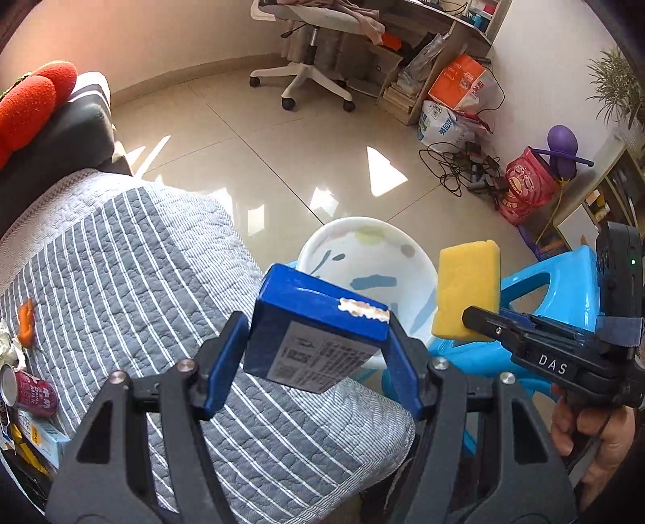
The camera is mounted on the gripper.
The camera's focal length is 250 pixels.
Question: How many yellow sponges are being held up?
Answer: Just one

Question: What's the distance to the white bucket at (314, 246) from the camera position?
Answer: I'd say 27.9 cm.

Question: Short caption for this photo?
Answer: Robot gripper holding a blue box

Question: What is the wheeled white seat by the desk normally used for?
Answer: It is used for sitting at a desk.

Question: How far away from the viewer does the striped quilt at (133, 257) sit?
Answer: 26.1 cm.

